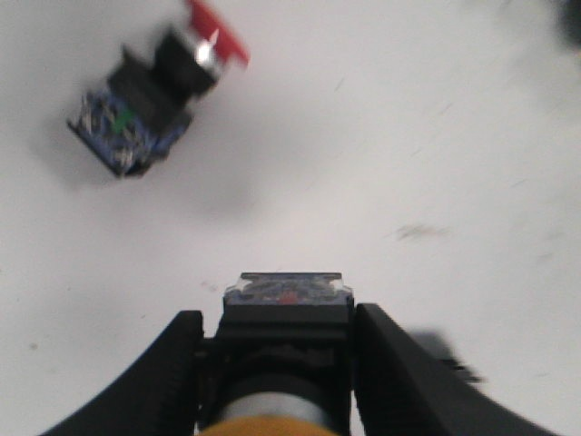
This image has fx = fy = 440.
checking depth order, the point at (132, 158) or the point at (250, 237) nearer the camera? point at (132, 158)
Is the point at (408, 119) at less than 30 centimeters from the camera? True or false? True.
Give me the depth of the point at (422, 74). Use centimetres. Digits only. 21.6
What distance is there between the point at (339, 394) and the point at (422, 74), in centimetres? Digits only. 17.1
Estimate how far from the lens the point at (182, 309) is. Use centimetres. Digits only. 22.0
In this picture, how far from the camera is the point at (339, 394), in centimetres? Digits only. 8.7
